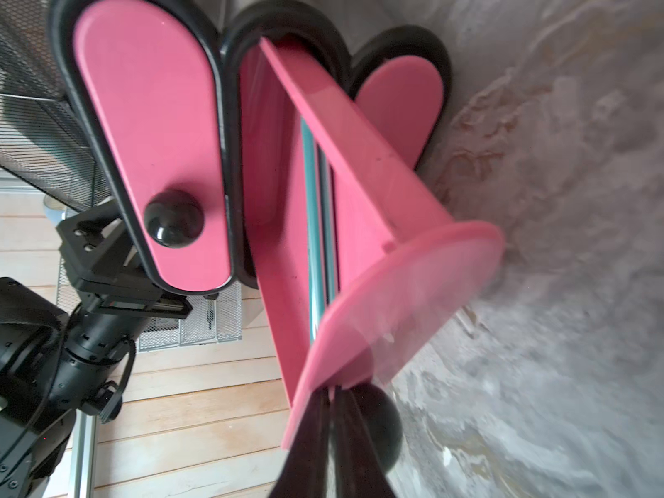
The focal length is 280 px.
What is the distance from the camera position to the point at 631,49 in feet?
0.272

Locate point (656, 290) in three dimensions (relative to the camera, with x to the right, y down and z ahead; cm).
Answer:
(9.5, 1.1, 8.1)

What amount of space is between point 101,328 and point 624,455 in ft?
1.126

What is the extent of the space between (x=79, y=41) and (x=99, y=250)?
0.160 m

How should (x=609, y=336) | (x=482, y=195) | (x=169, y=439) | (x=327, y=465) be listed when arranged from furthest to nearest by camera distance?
(x=169, y=439), (x=482, y=195), (x=609, y=336), (x=327, y=465)

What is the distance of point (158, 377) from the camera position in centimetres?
61.5

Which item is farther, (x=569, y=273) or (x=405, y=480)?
(x=405, y=480)

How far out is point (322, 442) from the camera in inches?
2.62

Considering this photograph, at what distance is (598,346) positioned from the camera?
95 mm

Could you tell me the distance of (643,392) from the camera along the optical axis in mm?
85

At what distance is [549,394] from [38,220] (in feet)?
2.937

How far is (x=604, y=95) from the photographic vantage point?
0.295 feet

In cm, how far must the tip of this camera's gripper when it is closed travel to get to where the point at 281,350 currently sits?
11.2

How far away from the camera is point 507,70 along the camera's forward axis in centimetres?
12.3

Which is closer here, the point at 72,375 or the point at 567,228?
the point at 567,228

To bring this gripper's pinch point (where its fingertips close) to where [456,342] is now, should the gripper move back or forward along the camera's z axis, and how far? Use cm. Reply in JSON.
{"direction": "forward", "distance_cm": 6.6}

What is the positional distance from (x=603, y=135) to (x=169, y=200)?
186 millimetres

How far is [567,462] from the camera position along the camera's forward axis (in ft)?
0.349

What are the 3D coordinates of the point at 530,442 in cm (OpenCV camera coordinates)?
(8.6, 7.8, 12.1)

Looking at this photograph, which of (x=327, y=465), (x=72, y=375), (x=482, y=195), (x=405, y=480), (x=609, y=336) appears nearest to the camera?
(x=327, y=465)

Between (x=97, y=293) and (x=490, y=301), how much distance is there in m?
0.282

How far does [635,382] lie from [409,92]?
13.7cm

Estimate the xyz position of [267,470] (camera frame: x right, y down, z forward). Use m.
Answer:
(-0.143, 0.459, 0.625)

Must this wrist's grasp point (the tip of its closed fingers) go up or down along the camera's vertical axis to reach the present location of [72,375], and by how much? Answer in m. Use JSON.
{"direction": "down", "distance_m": 0.059}

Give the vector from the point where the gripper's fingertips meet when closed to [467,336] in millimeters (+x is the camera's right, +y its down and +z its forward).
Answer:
(73, -5, 58)

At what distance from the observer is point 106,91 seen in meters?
0.113
